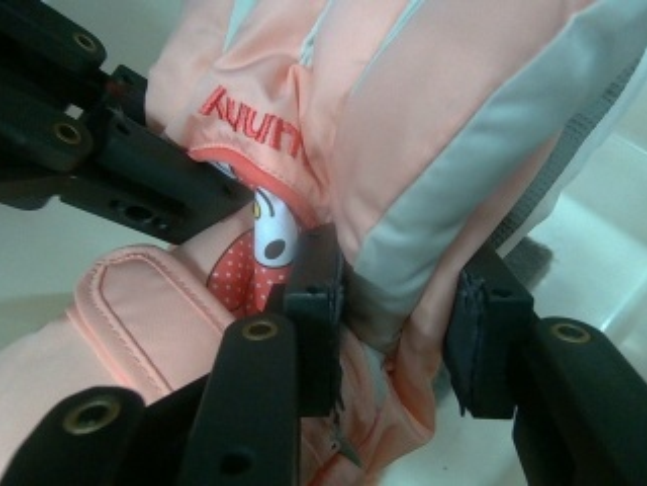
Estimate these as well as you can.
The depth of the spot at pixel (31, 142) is 0.079 metres.
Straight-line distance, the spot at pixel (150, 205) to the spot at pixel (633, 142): 0.238 metres.
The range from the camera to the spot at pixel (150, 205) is 0.104 metres.
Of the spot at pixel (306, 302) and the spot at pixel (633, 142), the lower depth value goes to the spot at pixel (306, 302).
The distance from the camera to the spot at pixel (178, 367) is 0.082 metres.
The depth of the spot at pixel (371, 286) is 0.090 metres.
